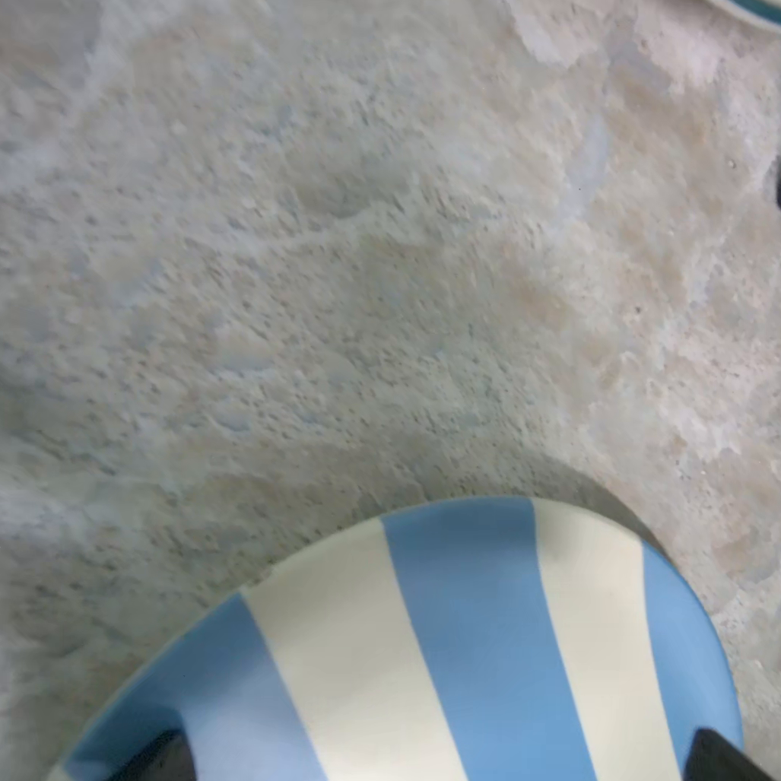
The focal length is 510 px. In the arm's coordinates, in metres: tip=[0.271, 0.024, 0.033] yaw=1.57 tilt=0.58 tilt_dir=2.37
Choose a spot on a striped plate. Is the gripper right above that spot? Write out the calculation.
Striped plate: pixel (468, 623)
Where the gripper would land: (396, 702)
Error right in the image ≈ 0.018 m
Error up in the image ≈ 0.014 m
Image right, in the arm's axes = (cos(yaw), sin(yaw)) = (cos(1.57), sin(1.57)) = (0.001, 1.000)
Image up, in the arm's axes = (-sin(yaw), cos(yaw)) = (-1.000, 0.001)
Move = error right · image right + error up · image up = 0.018 · (0.001, 1.000) + 0.014 · (-1.000, 0.001) = (-0.014, 0.018) m
Target = tip + move = (0.271, 0.024) + (-0.014, 0.018) = (0.257, 0.042) m
Distance to move = √((-0.014)² + 0.018²) = 0.023 m
Lined up (within 0.02 m)? 0.023 ≥ 0.02, so no
